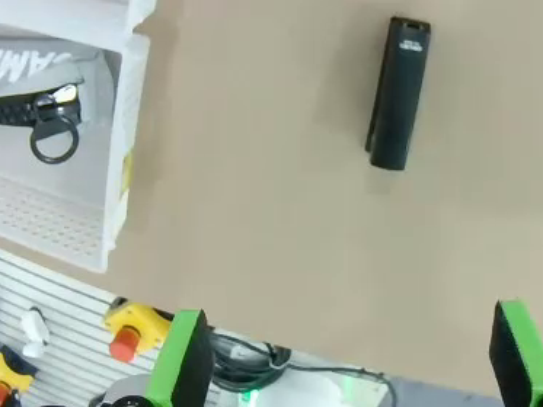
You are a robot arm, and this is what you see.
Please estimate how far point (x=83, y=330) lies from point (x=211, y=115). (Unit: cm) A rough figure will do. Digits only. 52
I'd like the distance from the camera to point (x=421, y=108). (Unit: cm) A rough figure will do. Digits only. 43
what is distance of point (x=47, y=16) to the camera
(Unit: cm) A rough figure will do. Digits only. 37
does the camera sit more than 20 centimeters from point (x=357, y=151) Yes
